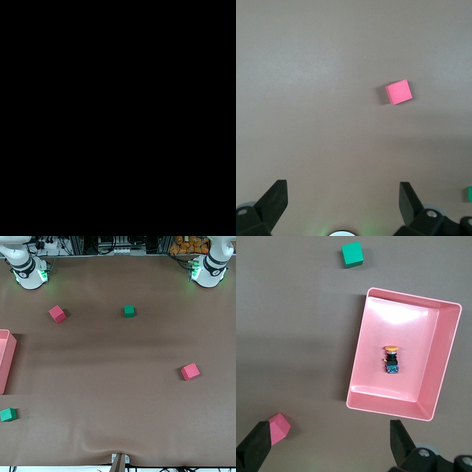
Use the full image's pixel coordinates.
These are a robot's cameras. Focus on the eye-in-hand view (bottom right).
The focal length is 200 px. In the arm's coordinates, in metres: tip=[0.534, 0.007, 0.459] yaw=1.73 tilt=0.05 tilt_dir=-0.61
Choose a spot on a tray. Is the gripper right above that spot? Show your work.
Tray: at (356, 354)
Going straight down, the gripper lands at: (343, 346)
Gap right in the image ≈ 0.038 m
Gap up in the image ≈ -0.017 m
Image right, in the arm's axes = (cos(yaw), sin(yaw)) = (cos(1.73), sin(1.73)) = (-0.159, 0.987)
Image up, in the arm's axes = (-sin(yaw), cos(yaw)) = (-0.987, -0.159)
Move = gap right × image right + gap up × image up = 0.038 × (-0.159, 0.987) + (-0.017) × (-0.987, -0.159) = (0.011, 0.040) m
Goal = tip + move = (0.534, 0.007) + (0.011, 0.040) = (0.545, 0.047) m
Length of the move = √(0.011² + 0.040²) = 0.041 m
Lined up (within 0.02 m)? 0.041 ≥ 0.02, so no
